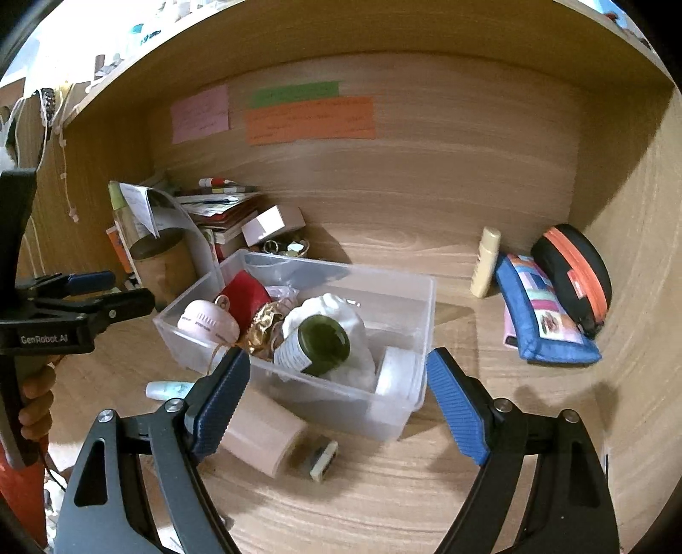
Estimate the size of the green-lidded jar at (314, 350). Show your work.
True span: about 4.7 cm
Edge pixels: (295, 371), (340, 324)
Span in pixels = sqrt((340 - 295)^2 + (371 - 324)^2) = 65 px
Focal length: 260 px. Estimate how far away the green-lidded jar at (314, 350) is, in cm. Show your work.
Depth = focal length * true span / span in pixels = 260 * 4.7 / 65 = 18.8 cm
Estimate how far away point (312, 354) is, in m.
0.17
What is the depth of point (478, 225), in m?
0.34
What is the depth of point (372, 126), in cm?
31.2
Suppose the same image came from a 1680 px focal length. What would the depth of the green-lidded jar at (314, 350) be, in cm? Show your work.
Depth = focal length * true span / span in pixels = 1680 * 4.7 / 65 = 121.5 cm
